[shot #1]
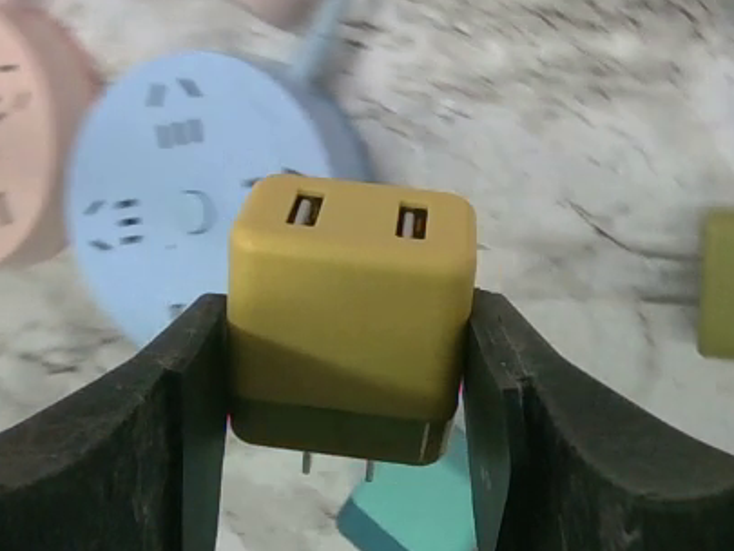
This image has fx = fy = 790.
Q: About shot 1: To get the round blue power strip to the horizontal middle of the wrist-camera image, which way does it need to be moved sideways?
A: right
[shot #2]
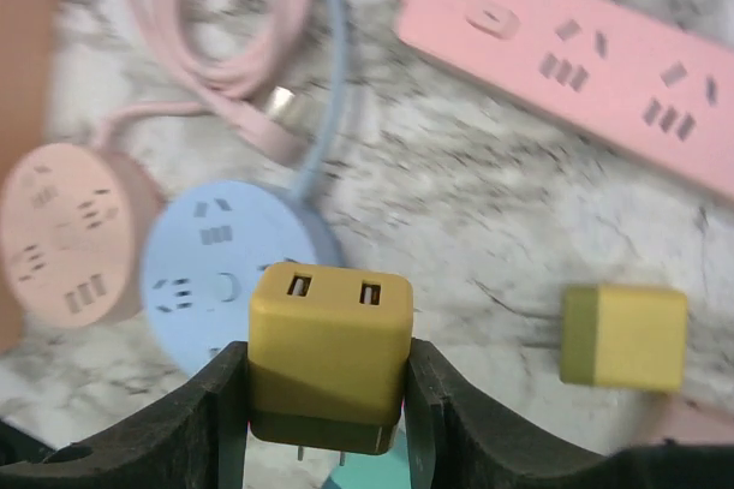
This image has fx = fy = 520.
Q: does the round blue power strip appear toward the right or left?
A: left
